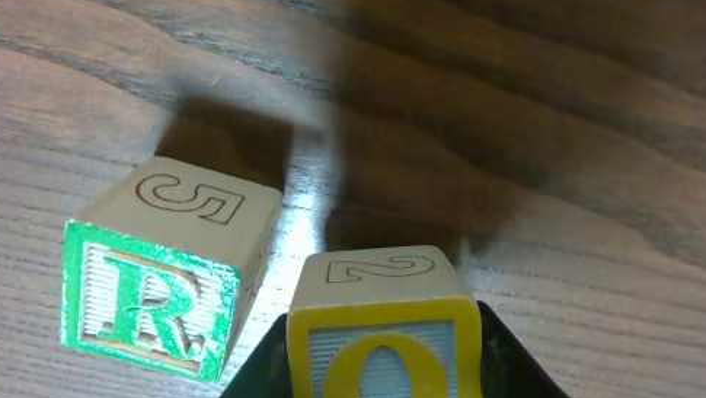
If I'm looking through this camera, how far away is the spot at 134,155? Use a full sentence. The range from the camera to the spot at 134,155 is 10.5 centimeters.
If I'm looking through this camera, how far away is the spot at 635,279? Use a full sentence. The range from the camera to the spot at 635,279 is 10.7 centimeters.
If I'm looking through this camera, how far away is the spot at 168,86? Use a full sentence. The range from the camera to the spot at 168,86 is 9.7 centimeters.
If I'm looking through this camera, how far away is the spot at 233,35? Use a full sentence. The range from the camera to the spot at 233,35 is 9.2 centimeters.
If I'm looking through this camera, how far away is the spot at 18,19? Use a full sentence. The range from the camera to the spot at 18,19 is 9.4 centimeters.
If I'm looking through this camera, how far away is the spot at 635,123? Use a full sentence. The range from the camera to the spot at 635,123 is 9.2 centimeters.
